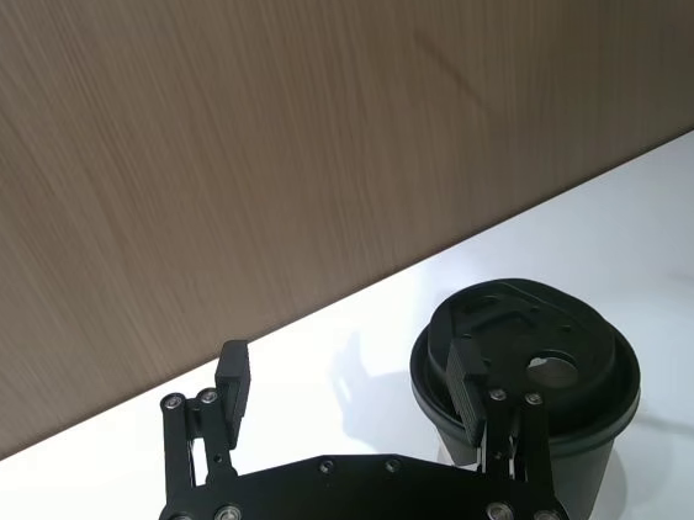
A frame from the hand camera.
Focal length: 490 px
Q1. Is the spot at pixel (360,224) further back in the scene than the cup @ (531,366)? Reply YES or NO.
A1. YES.

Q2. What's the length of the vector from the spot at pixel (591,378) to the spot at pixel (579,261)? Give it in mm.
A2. 269

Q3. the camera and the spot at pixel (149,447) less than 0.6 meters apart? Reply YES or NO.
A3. YES.

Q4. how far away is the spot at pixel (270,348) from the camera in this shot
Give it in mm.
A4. 403

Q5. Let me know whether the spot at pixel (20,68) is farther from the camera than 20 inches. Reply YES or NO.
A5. NO.

